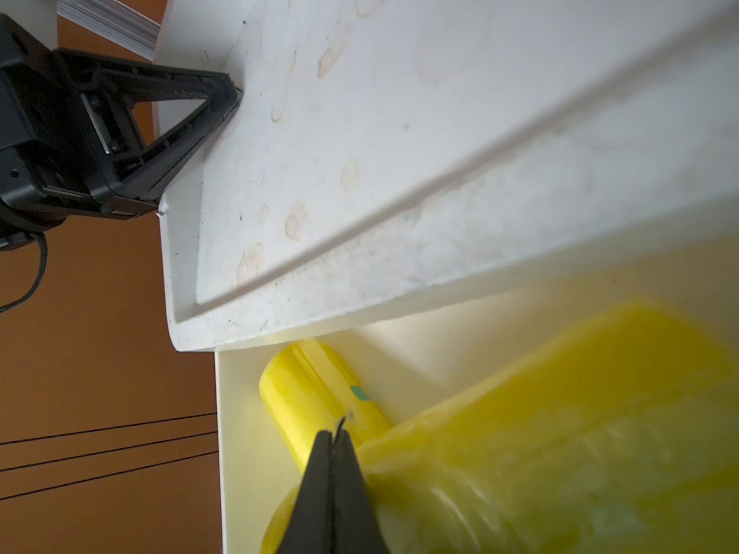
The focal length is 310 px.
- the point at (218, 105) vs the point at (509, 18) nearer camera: point at (509, 18)
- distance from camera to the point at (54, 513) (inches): 17.0
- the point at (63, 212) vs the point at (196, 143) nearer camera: point at (63, 212)
